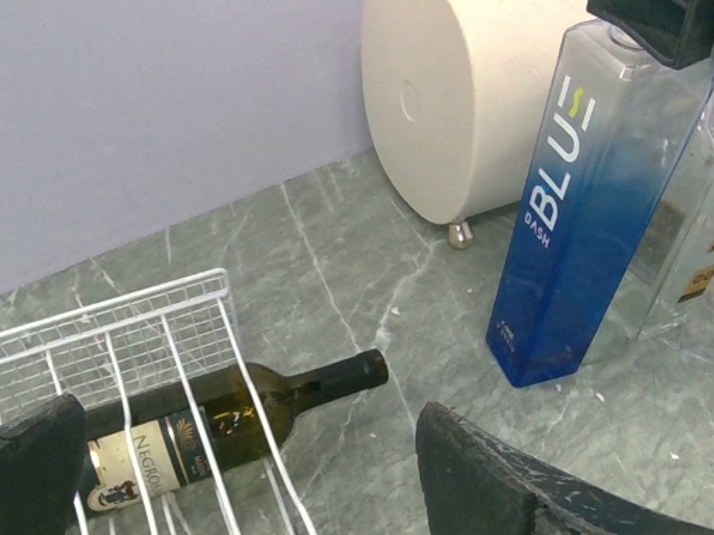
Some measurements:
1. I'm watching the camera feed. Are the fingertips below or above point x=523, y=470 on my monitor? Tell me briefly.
The fingertips appear above point x=523, y=470 in the photo.
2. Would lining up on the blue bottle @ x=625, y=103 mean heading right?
Yes.
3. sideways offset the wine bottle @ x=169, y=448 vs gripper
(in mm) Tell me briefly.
Should be 67 mm left.
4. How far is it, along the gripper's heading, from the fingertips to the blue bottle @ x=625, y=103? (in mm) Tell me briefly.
I'd say 221 mm.
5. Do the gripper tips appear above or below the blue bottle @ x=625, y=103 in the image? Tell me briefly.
The gripper tips appear below the blue bottle @ x=625, y=103 in the image.
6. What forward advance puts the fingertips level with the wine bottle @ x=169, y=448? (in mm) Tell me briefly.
About 123 mm.
